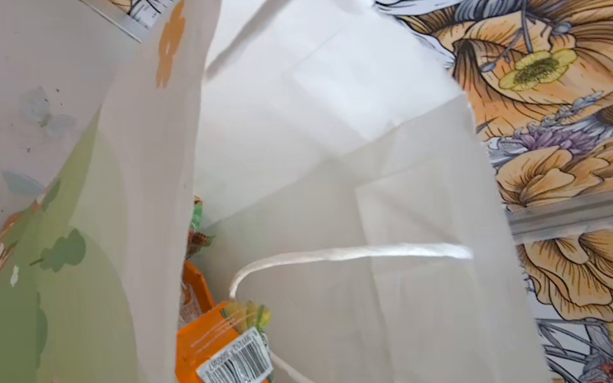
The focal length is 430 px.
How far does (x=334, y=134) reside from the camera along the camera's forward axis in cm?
20.9

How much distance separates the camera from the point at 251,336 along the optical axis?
17.9 cm

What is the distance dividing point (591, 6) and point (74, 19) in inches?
18.91

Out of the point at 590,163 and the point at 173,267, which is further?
the point at 590,163

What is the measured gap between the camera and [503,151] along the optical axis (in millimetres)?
715

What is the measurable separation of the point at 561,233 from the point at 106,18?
0.771m

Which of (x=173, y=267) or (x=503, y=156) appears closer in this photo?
(x=173, y=267)

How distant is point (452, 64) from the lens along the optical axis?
557 millimetres

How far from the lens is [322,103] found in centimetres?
19.6

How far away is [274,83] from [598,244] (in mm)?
784

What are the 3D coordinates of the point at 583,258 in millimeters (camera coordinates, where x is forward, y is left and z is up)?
(832, -401, -99)

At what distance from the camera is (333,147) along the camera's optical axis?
21.5 cm

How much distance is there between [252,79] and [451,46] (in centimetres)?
40.1

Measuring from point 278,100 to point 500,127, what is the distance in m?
0.535

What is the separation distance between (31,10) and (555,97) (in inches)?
22.92

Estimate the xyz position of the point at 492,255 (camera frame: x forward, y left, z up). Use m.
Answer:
(0.189, -0.064, -0.022)

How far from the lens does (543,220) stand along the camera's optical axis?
861mm

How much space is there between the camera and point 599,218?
83.1cm

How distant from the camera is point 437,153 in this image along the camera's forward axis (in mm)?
202

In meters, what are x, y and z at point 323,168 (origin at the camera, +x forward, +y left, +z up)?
(0.221, -0.006, 0.010)
